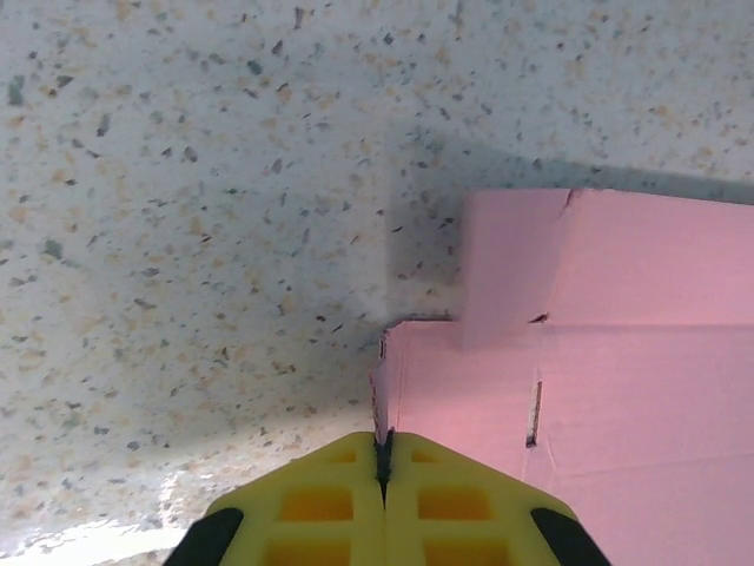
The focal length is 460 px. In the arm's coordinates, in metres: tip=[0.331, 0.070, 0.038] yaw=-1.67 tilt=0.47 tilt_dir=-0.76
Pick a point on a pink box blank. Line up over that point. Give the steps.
Pink box blank: at (589, 354)
Where the gripper would land: (352, 411)
Gap right in the picture ≈ 0.074 m
Gap up in the picture ≈ 0.009 m
Picture right, in the arm's axes = (cos(yaw), sin(yaw)) = (cos(-1.67), sin(-1.67)) = (-0.099, -0.995)
Picture up, in the arm's axes = (-sin(yaw), cos(yaw)) = (0.995, -0.099)
Move = gap right × picture right + gap up × picture up = 0.074 × (-0.099, -0.995) + 0.009 × (0.995, -0.099) = (0.002, -0.075) m
Goal = tip + move = (0.331, 0.070) + (0.002, -0.075) = (0.333, -0.005) m
Distance to move = √(0.002² + (-0.075)²) = 0.075 m
Lined up to begin with (within 0.02 m)? 0.075 ≥ 0.02, so no
